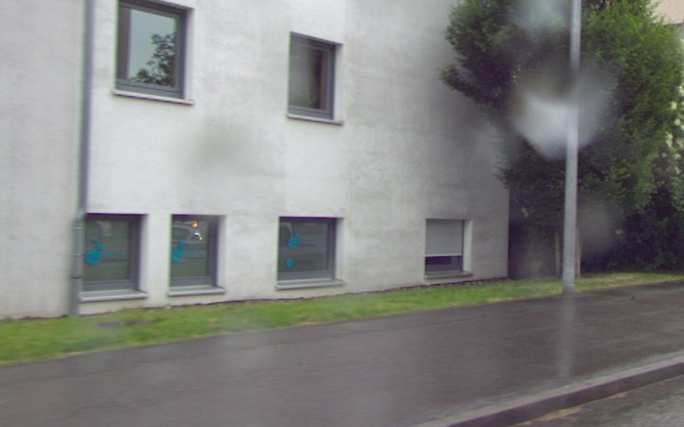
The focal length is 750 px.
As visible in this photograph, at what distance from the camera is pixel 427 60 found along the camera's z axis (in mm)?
14470

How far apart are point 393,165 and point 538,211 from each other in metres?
2.88

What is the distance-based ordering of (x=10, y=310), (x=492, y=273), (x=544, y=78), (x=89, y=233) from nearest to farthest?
(x=10, y=310), (x=89, y=233), (x=544, y=78), (x=492, y=273)

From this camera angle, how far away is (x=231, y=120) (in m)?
11.6

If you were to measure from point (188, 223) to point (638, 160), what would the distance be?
7.77 metres

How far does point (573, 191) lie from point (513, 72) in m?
2.93

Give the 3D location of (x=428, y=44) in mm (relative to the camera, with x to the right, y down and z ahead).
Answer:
(1703, -3156, 14452)

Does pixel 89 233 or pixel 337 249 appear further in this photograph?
pixel 337 249

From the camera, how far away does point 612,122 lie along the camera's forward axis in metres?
12.4

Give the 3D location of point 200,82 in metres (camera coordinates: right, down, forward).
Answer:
(-2.05, -1.86, 11.28)

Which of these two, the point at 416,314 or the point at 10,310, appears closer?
the point at 416,314

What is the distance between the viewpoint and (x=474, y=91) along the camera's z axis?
13789mm

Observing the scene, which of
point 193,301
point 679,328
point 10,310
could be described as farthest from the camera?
point 193,301

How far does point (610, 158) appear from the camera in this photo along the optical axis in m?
12.8

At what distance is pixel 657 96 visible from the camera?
1288cm

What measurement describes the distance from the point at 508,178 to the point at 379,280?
9.93 feet

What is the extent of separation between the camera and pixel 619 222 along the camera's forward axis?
16.3 metres

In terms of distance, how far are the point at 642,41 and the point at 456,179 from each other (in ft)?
15.0

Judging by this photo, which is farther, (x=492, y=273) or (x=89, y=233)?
(x=492, y=273)

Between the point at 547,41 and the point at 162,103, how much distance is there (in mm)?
6112

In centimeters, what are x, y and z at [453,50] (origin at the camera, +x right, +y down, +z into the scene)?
(227, -316, 1490)

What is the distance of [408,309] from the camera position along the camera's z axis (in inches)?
365

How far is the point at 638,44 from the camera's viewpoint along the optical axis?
39.1 feet
